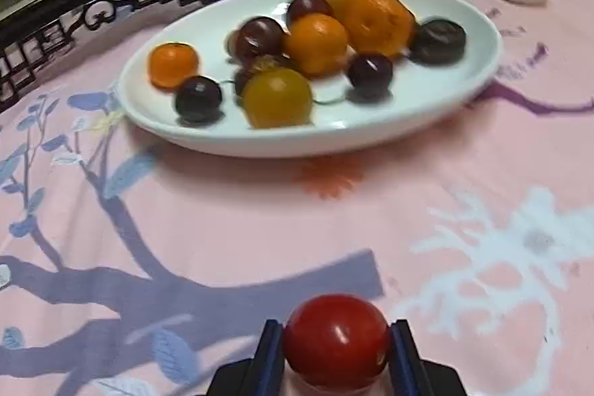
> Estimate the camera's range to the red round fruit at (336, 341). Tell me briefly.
11.0 cm or so.
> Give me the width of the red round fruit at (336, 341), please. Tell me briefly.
It measures about 3.1 cm.
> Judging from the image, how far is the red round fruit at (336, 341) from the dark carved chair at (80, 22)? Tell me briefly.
Around 40.1 cm, point to point.
